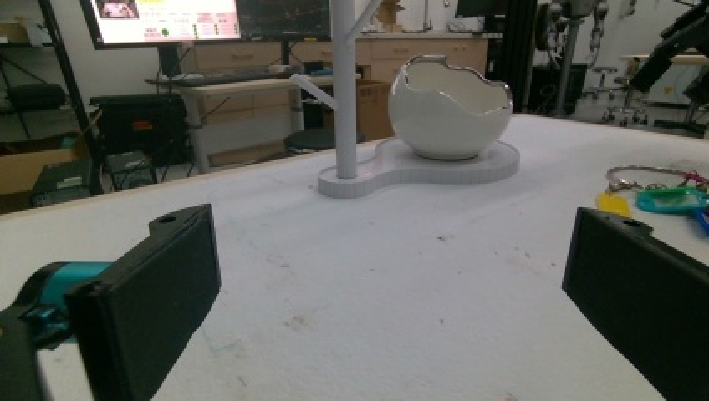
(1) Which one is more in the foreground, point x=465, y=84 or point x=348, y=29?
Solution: point x=348, y=29
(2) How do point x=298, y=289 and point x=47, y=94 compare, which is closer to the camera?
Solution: point x=298, y=289
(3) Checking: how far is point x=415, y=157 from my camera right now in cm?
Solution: 40.9 centimeters
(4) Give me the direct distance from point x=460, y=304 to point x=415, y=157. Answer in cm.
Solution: 23.9 centimeters
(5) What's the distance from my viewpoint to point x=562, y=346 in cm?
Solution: 16.5 centimeters
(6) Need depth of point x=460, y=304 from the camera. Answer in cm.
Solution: 19.4 centimeters
